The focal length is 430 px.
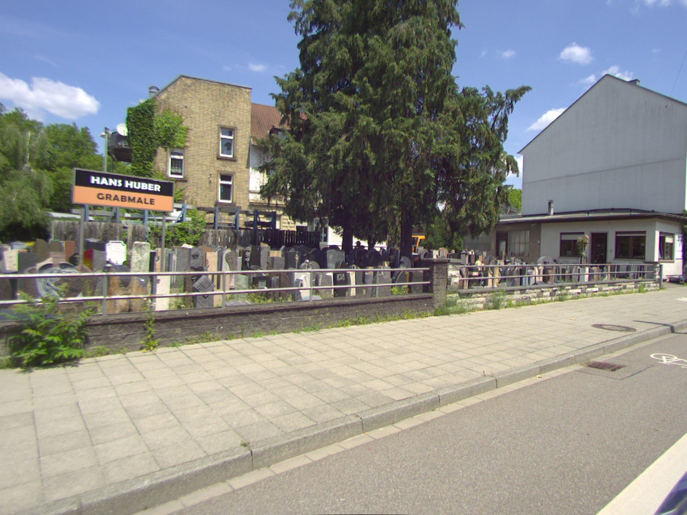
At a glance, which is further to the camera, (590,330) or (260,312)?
(590,330)

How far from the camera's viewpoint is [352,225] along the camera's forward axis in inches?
759

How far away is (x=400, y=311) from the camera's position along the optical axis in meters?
8.20

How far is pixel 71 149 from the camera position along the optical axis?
76372mm

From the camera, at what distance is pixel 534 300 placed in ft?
36.1

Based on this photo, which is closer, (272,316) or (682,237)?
(272,316)

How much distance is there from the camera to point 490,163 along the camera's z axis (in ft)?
44.8

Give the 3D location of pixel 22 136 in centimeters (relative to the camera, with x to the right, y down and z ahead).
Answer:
(-2539, -927, 3507)

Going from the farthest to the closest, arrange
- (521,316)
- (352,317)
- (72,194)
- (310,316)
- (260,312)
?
(72,194) > (521,316) > (352,317) > (310,316) > (260,312)

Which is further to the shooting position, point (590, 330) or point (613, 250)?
point (613, 250)

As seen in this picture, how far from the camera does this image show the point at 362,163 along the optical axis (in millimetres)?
16004

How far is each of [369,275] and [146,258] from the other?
8.76 metres

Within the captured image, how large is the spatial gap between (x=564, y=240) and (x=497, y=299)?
65.7ft

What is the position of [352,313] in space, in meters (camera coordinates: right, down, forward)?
(0.17, 0.94, 7.46)

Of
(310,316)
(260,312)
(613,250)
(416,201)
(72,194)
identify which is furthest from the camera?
(613,250)

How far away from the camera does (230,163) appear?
98.5ft

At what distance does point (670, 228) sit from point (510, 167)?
1549cm

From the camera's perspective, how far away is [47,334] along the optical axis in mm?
4829

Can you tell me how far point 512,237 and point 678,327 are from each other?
2296 cm

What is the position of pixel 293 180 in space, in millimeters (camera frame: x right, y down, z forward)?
(-1946, -2967, 17005)

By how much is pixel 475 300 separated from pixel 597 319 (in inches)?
101

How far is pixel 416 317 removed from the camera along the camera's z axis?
27.5ft

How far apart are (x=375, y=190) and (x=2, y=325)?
1051 centimetres
